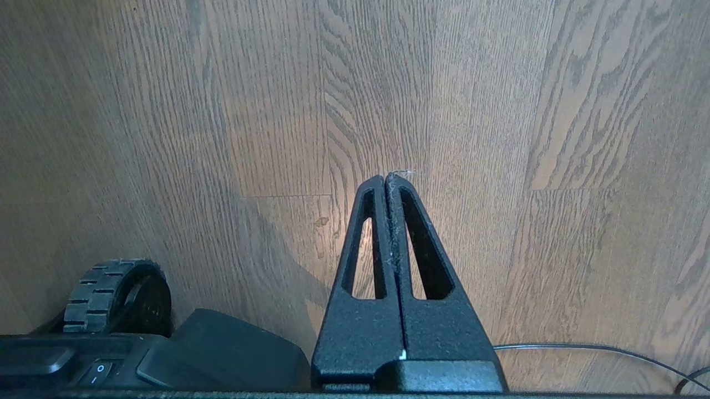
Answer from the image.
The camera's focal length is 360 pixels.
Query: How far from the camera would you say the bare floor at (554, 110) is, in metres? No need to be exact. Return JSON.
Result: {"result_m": 0.42}
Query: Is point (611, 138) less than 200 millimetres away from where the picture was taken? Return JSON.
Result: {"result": false}
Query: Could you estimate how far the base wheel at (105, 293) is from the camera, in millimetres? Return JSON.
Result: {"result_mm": 422}
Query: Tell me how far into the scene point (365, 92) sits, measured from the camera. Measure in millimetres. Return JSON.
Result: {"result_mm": 417}
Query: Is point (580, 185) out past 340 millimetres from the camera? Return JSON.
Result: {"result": true}
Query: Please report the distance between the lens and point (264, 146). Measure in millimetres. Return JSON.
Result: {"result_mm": 448}
